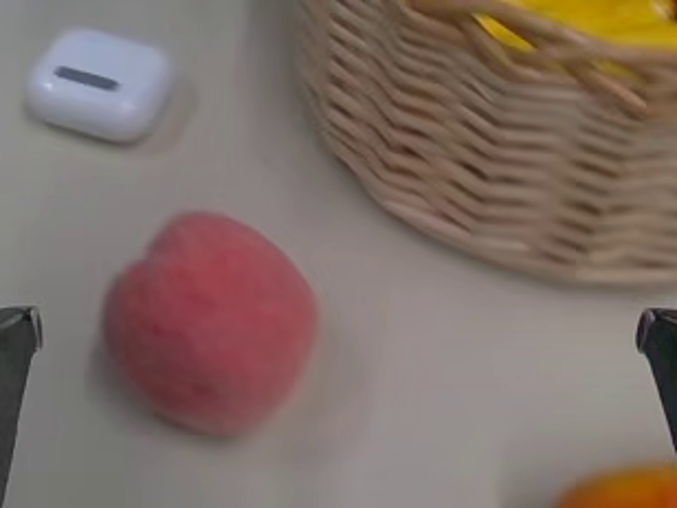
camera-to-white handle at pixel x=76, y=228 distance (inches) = no white handle in this image
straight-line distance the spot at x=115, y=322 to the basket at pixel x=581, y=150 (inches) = 5.3
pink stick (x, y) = can't see any pink stick
